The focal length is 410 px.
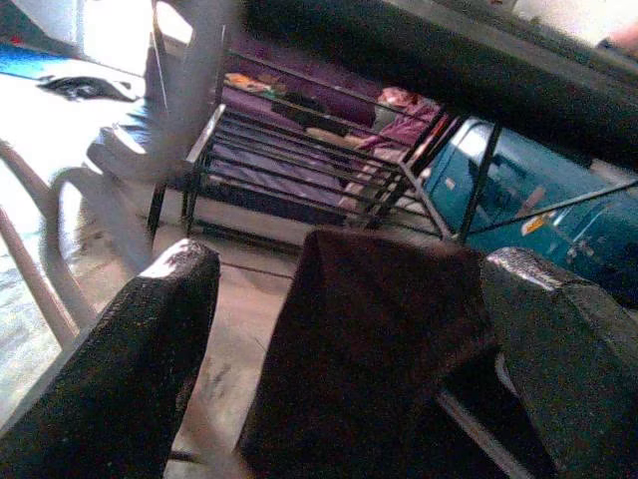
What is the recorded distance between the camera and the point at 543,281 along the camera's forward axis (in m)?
0.078

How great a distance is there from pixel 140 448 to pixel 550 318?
7.4cm

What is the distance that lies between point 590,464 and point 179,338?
0.241ft

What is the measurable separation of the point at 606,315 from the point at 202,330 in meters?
0.077

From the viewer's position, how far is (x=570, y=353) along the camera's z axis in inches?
2.70

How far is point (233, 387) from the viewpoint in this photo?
88.8cm

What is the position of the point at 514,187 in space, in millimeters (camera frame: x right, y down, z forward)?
(414, -106, 856)

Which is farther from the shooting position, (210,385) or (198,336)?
(210,385)

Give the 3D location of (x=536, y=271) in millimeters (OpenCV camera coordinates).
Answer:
(45, 7, 84)

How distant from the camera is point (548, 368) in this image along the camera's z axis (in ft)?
0.246

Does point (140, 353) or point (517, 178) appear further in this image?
point (517, 178)

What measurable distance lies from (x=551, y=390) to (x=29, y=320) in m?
1.019

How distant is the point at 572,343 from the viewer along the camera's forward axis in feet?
0.224

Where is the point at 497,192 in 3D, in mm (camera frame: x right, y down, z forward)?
(392, -99, 887)

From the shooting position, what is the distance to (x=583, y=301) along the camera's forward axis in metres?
0.071

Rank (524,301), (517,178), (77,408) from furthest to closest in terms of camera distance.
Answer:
(517,178) > (524,301) > (77,408)

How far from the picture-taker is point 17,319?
32.94 inches

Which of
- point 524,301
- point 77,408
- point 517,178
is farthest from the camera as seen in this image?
point 517,178

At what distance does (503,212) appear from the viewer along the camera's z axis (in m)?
0.862

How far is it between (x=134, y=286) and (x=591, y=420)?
81 millimetres

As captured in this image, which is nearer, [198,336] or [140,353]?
[140,353]

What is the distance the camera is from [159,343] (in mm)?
66
